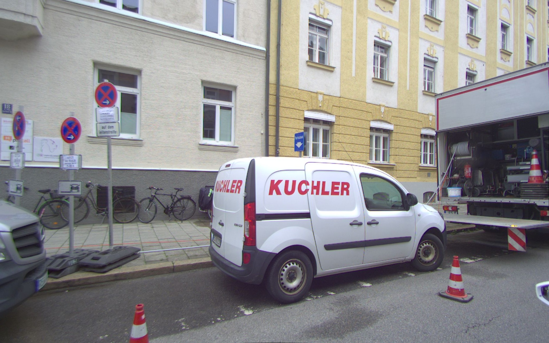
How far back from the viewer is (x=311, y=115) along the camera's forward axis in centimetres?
1127

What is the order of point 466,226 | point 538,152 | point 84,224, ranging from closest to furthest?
point 538,152
point 84,224
point 466,226

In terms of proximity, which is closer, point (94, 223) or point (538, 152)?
point (538, 152)

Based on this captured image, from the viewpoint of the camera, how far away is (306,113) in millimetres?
11156

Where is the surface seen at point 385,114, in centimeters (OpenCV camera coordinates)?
(525, -272, 1350)

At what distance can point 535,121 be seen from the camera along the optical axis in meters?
6.29

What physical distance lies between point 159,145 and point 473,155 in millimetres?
9860

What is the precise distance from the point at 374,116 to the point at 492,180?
591cm

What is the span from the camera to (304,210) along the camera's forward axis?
11.7 ft

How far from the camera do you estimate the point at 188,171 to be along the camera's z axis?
29.6 feet

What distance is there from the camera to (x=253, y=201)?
3.30m

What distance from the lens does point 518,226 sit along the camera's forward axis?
5.11 metres

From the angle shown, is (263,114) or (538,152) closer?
(538,152)

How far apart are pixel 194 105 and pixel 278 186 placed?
669 cm

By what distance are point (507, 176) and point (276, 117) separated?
7.02 meters

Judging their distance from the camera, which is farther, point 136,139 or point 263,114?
point 263,114

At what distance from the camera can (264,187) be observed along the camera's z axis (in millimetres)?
3411

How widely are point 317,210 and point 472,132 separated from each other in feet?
22.5

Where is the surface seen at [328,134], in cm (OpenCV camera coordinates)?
(222, -161, 1207)

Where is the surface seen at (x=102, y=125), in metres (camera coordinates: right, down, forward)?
(-2.83, -0.75, 4.57)

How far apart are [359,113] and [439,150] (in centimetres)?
504

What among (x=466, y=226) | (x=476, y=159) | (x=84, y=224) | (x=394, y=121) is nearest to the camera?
(x=84, y=224)

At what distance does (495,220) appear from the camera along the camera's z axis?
5.25m
